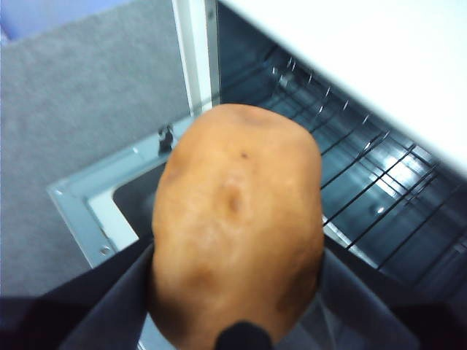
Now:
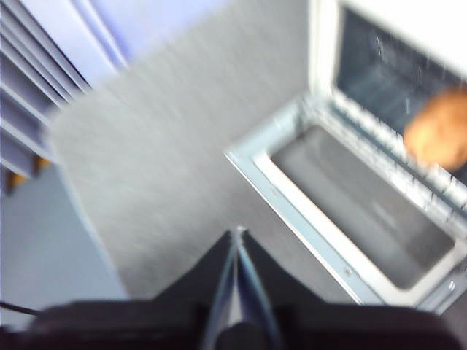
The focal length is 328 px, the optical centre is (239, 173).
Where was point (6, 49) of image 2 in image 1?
out of view
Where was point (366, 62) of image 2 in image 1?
[260, 85]
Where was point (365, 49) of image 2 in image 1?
[258, 68]
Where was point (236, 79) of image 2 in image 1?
[105, 90]
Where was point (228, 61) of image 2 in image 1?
[100, 67]
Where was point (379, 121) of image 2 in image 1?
hidden
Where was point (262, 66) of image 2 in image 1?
[142, 79]
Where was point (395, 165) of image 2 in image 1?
hidden
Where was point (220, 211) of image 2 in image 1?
[34, 274]
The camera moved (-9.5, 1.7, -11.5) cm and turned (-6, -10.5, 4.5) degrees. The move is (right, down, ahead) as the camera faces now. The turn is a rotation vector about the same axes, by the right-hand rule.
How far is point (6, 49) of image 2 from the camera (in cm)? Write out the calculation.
Same point in image 1: out of view, so can't triangulate
Depth ≈ 106.5 cm
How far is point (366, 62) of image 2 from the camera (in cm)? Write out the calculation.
Same point in image 1: (260, 85)
Lens distortion: small
With the camera's turn undone = (260, 85) rotated by (6, 10.5, -4.5) degrees = (315, 40)
Disparity in x = 315 - 366 = -51 px
Pixels from centre = 315 - 239 = 76 px
Depth = (focal length * move right - pixels from centre * move ahead) / disparity = (328 * (-9.5) - 76 * (-11.5)) / (-51) = (-3116 - (-874)) / (-51) = -2242 / (-51) = 44.0 cm
